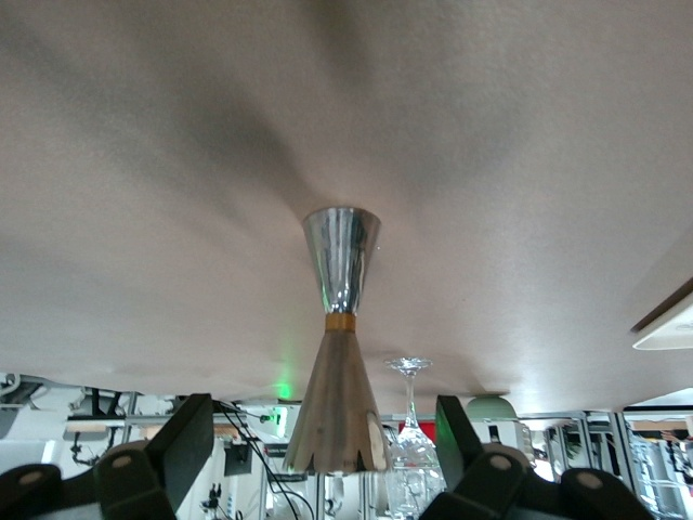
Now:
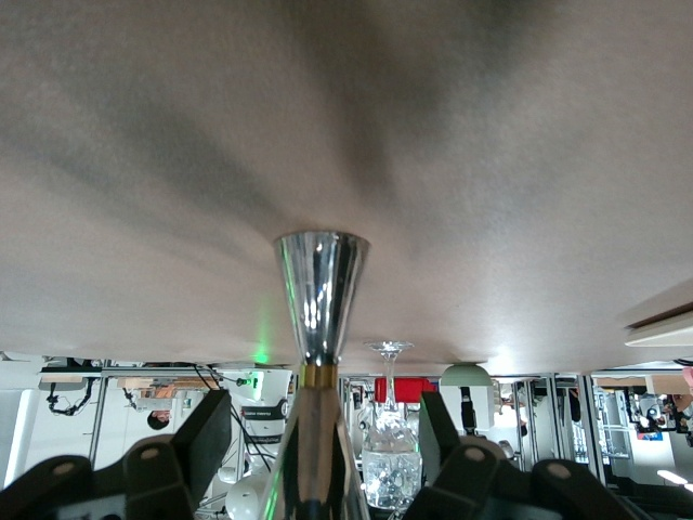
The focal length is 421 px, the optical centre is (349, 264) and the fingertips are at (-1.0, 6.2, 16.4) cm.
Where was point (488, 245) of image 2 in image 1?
[483, 213]
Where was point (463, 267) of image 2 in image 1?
[463, 244]
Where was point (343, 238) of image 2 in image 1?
[358, 212]
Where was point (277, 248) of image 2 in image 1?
[306, 226]
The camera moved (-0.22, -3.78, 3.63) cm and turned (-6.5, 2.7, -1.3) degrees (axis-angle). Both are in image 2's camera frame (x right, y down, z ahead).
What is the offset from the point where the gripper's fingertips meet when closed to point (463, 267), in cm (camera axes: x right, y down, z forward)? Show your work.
Match in image 1: (463, 244)
Lens distortion: small
With the camera's turn undone = (463, 244) rotated by (6.5, -2.7, 1.3) degrees = (444, 199)
Disparity in y = 199 − 267 = -68 px
Pixels from centre = 199 − 264 = -65 px
Depth = (focal length × move down − pixels from centre × move ahead) / disparity = (421 × (-3.78) − (-65) × 3.63) / (-68) = (-1591.38 − (-235.95)) / (-68) = -1355.43 / (-68) = 19.9 cm
Right of the camera = (x − centre x) × depth / focal length = (463 − 349) × 19.9 / 421 = 5.4 cm
Down from the camera = (y − centre y) × depth / focal length = (267 − 264) × 19.9 / 421 = 0.1 cm
From the fingertips = (right, down, depth) − fingertips = (5.4, 0.1, 19.9) − (-1.0, 6.2, 16.4) = (6.4, -6.1, 3.5) cm
Would closing now pinch that exact spot? no
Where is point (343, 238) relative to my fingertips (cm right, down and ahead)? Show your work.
Match in image 1: (358, 212)
Lens distortion: small
With the camera's turn undone = (358, 212) rotated by (6.5, -2.7, 1.3) degrees = (340, 163)
Disparity in y = 163 − 238 = -75 px
Pixels from centre = 163 − 264 = -101 px
Depth = (focal length × move down − pixels from centre × move ahead) / disparity = (421 × (-3.78) − (-101) × 3.63) / (-75) = (-1591.38 − (-366.63)) / (-75) = -1224.75 / (-75) = 16.3 cm
Right of the camera = (x − centre x) × depth / focal length = (343 − 349) × 16.3 / 421 = -0.2 cm
Down from the camera = (y − centre y) × depth / focal length = (238 − 264) × 16.3 / 421 = -1.0 cm
From the fingertips = (right, down, depth) − fingertips = (-0.2, -1.0, 16.3) − (-1.0, 6.2, 16.4) = (0.8, -7.2, -0.1) cm
Would closing now pinch that exact spot? no
